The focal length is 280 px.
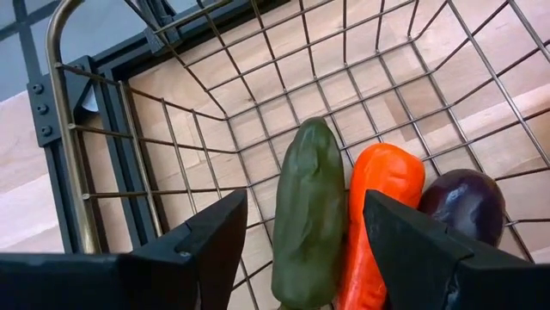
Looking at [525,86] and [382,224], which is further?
[525,86]

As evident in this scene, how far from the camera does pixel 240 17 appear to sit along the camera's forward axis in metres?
0.23

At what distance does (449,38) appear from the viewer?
0.21m

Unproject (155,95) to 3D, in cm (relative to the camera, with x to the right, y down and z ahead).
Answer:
(-10.5, -5.4, 24.1)

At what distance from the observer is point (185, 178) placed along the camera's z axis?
18.8 cm

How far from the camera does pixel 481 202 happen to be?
146mm

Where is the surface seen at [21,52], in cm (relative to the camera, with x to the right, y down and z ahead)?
(-125.5, -51.3, 135.4)

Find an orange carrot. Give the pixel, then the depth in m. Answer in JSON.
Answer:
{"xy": [387, 170], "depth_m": 0.156}

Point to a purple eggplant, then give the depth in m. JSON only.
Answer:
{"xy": [469, 204], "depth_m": 0.147}

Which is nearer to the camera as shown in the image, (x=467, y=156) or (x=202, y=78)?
(x=467, y=156)

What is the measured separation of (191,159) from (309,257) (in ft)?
0.40

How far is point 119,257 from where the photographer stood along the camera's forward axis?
1.54 inches

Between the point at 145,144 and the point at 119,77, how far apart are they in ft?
0.20

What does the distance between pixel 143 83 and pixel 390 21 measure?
21.3 cm

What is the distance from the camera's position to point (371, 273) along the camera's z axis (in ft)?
0.51

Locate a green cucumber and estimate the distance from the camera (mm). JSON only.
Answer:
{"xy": [307, 211], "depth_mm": 165}

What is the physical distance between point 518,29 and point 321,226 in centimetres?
20.2

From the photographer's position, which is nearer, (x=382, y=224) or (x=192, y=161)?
(x=382, y=224)

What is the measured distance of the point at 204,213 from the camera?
0.09m

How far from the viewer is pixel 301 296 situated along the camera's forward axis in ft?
0.52
